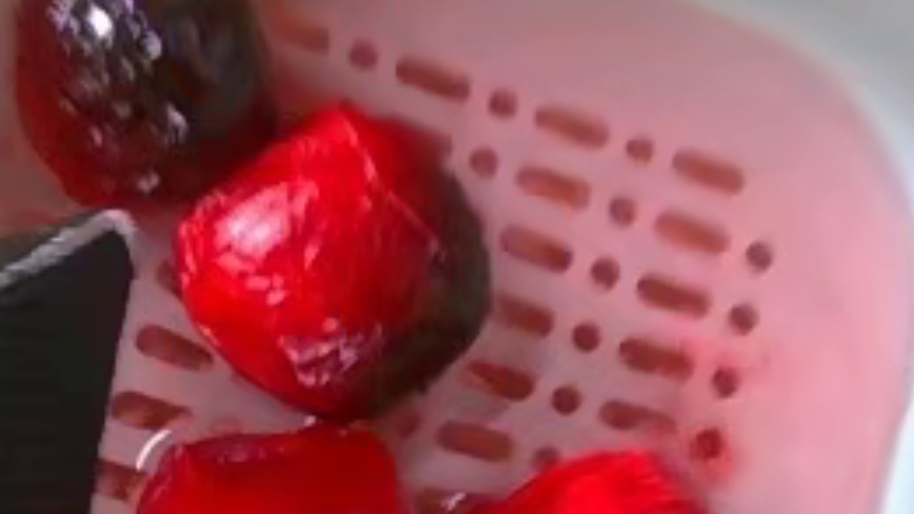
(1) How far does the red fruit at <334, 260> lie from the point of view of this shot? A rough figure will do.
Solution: roughly 13 centimeters
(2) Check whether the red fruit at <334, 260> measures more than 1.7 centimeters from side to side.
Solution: yes
